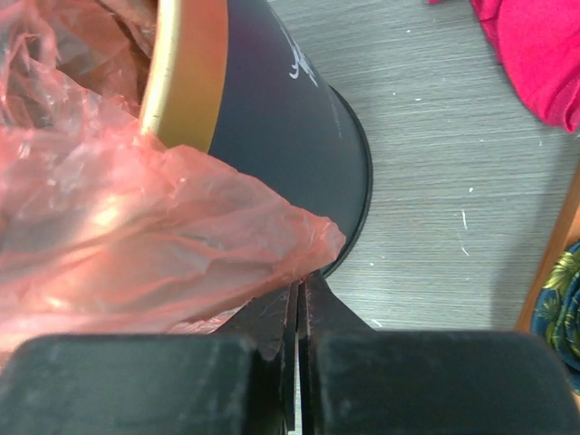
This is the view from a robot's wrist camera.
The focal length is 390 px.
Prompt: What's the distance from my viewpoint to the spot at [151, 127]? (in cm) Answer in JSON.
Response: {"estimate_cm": 10.8}

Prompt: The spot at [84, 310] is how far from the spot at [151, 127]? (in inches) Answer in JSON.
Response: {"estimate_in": 2.0}

